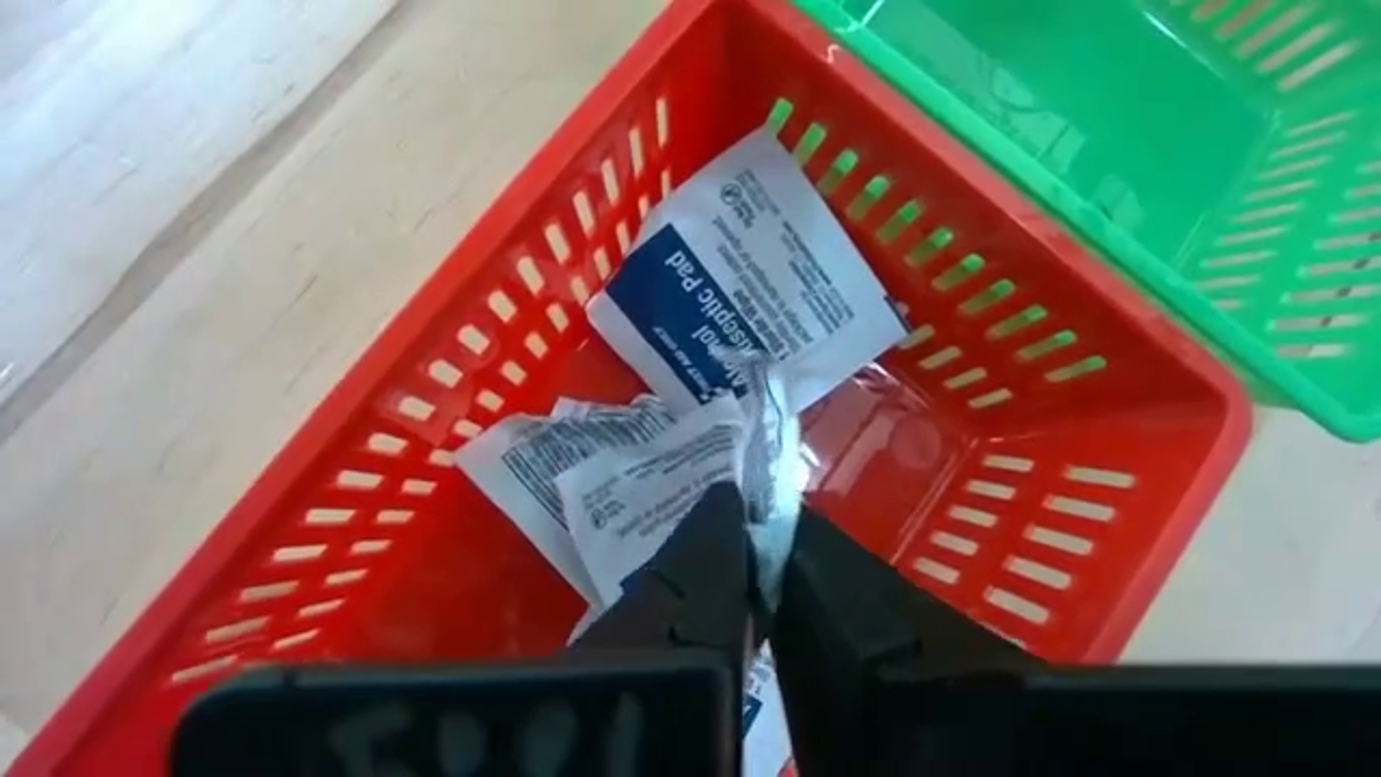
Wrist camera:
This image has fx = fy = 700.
1. What depth would a depth sensor at the camera report for the green bin at (1177, 115)? I need it in centimetres.
About 17.7 centimetres
2. The white packet at (745, 277) width? I need it in centimetres.
About 4.9 centimetres
3. How far away from the viewer does the white packet at (745, 277) sit? I need it in centimetres.
About 13.7 centimetres
